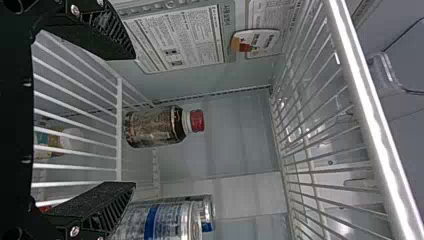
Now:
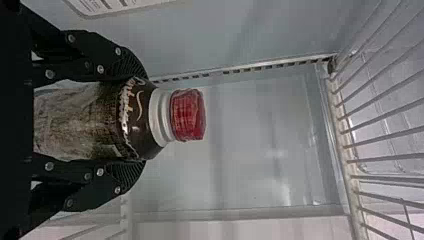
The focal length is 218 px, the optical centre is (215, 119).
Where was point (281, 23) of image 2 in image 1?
[239, 73]
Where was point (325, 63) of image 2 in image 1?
[267, 89]
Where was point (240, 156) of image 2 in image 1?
[222, 143]
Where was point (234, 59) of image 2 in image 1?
[217, 88]
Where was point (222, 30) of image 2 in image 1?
[210, 76]
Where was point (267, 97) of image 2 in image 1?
[237, 108]
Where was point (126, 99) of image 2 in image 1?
[173, 113]
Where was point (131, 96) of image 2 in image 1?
[174, 112]
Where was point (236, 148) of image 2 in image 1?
[220, 138]
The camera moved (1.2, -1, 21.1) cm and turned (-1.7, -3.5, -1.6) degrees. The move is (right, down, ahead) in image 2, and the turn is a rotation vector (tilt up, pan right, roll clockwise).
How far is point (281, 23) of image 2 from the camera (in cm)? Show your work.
Same point in image 1: (239, 73)
Lens distortion: small
With the camera's turn undone = (239, 73) rotated by (1.7, 3.5, 1.6) degrees = (254, 67)
Shift in y = 67 - 23 = 44 px
Pixels from centre = 67 - 119 = -52 px
Depth = (focal length · move down - pixels from centre · move ahead) / shift = (218 · (-1) - (-52) · 21.1) / 44 = (-218 - (-1097.2)) / 44 = 879.2 / 44 = 20.0 cm
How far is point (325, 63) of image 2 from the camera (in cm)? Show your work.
Same point in image 1: (267, 89)
Lens distortion: small
With the camera's turn undone = (267, 89) rotated by (1.7, 3.5, 1.6) degrees = (283, 84)
Shift in x = 283 - 325 = -42 px
Pixels from centre = 283 - 215 = 68 px
Depth = (focal length · move right - pixels from centre · move ahead) / shift = (218 · 1.2 - 68 · 21.1) / (-42) = (261.6 - 1434.8) / (-42) = -1173.2 / (-42) = 27.9 cm
